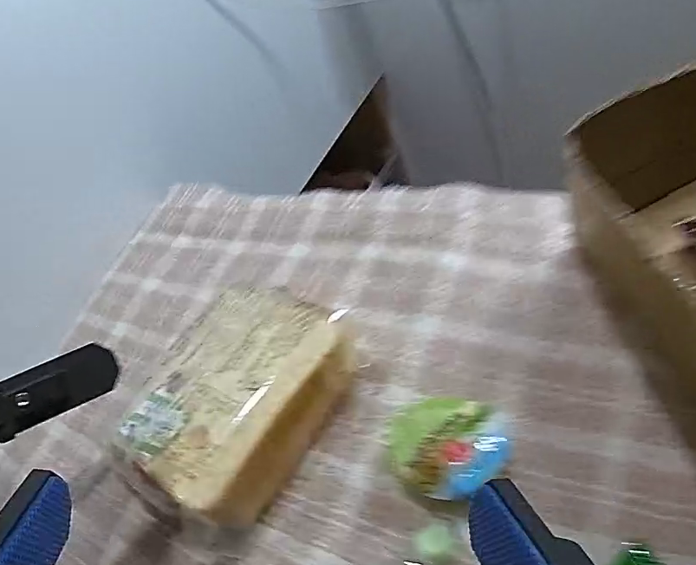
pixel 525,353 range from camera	21.5 centimeters
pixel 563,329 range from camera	21.6 centimeters
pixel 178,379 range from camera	23.2 centimeters
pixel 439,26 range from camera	62.0 centimeters
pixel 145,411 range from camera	22.8 centimeters
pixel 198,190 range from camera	39.3 centimeters
